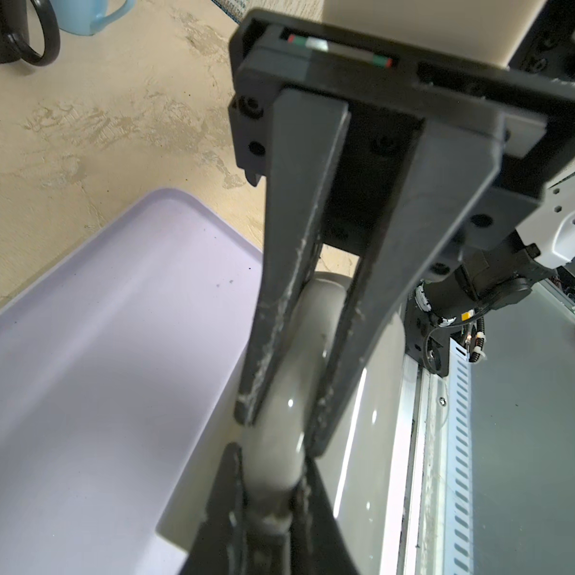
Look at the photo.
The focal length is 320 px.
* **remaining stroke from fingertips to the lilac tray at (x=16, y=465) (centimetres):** 5.7
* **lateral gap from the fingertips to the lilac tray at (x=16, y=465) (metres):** 0.151 to the left
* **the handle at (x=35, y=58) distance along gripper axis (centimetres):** 29.0
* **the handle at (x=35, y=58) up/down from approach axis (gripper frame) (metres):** 0.124 up
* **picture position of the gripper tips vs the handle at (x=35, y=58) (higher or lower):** lower
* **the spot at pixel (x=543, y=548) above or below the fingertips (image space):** below
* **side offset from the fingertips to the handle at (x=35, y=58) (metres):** 0.226 to the left
